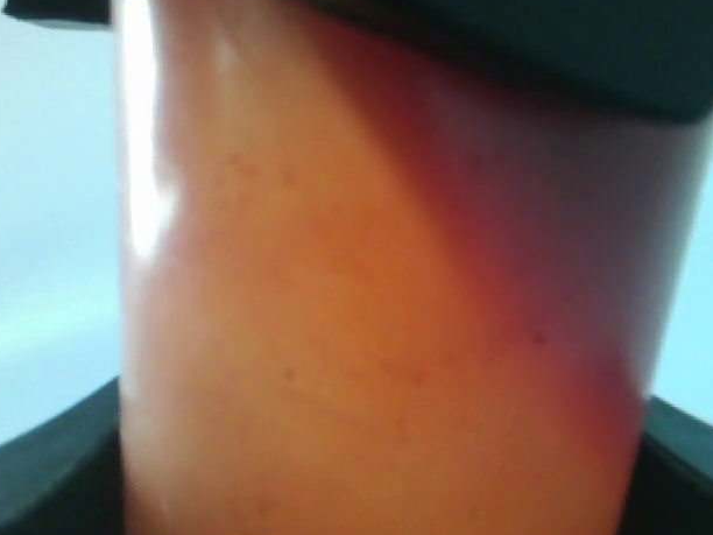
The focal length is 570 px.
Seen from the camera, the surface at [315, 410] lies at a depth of 6.6 centimetres.
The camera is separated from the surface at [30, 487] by 6.9 centimetres.
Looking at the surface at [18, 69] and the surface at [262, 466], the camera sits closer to the surface at [262, 466].
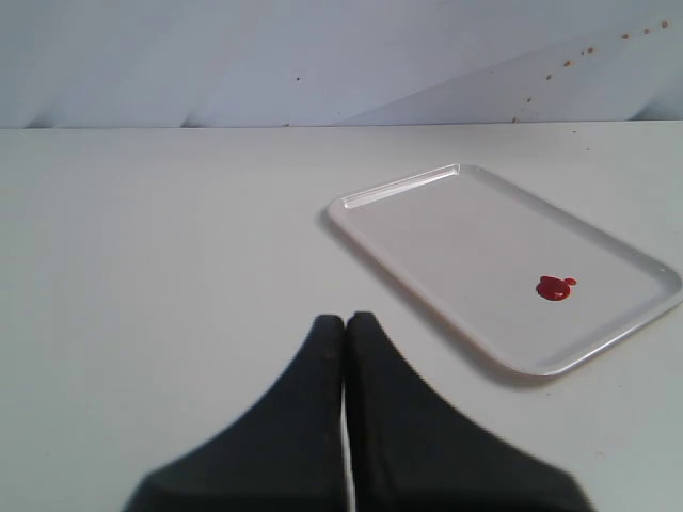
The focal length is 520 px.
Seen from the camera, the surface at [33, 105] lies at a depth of 63.6 centimetres.
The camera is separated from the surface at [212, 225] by 48.4 centimetres.
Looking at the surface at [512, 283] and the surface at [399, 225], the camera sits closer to the surface at [512, 283].
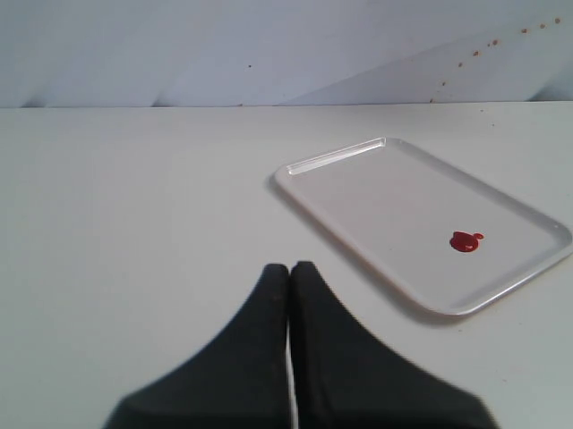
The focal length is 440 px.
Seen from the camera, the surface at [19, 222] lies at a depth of 43.3 centimetres.
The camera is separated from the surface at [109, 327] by 32.9 centimetres.
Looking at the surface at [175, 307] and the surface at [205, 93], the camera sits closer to the surface at [175, 307].
